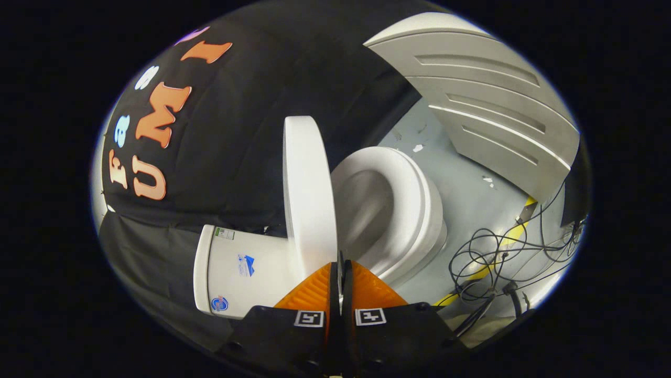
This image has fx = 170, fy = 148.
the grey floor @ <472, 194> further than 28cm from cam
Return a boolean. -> True
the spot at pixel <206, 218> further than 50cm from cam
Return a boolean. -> True
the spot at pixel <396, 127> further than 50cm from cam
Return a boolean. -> True
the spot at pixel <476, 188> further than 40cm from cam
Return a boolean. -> True
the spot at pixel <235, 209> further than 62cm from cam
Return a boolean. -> True
